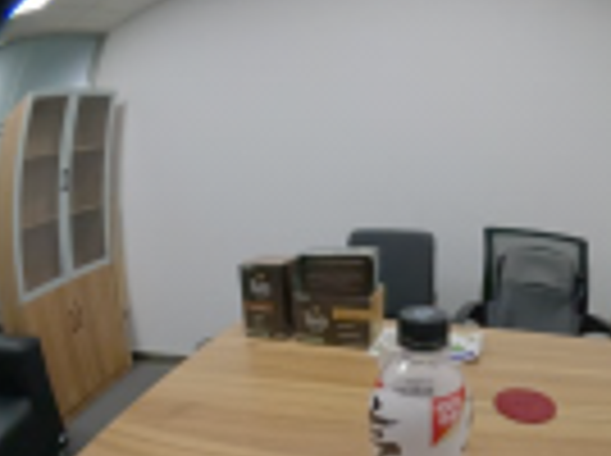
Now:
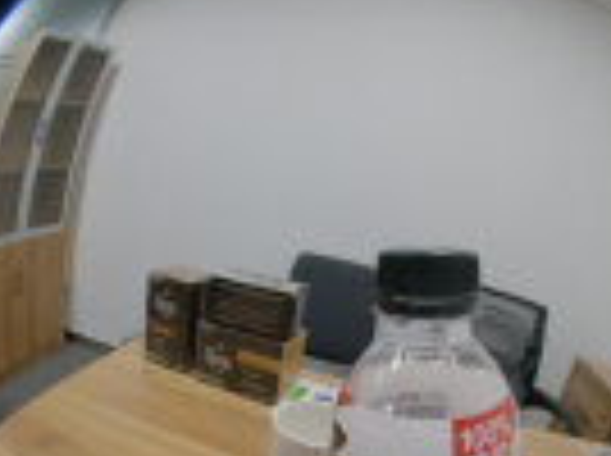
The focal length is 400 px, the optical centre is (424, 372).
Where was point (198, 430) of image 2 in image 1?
[313, 375]
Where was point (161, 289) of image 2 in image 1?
[254, 275]
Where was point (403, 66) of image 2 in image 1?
[402, 46]
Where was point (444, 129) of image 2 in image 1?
[456, 95]
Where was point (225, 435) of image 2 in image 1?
[336, 374]
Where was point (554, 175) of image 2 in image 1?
[566, 118]
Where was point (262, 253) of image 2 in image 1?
[313, 239]
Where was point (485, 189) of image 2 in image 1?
[507, 142]
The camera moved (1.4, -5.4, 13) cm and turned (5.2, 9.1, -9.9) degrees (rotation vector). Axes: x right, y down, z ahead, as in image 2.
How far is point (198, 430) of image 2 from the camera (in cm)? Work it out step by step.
Same point in image 1: (313, 375)
Lens distortion: too large to triangulate
Depth by eye ≈ 43.9 cm
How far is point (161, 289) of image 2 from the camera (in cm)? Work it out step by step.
Same point in image 1: (254, 275)
Lens distortion: too large to triangulate
Depth by eye ≈ 50.1 cm
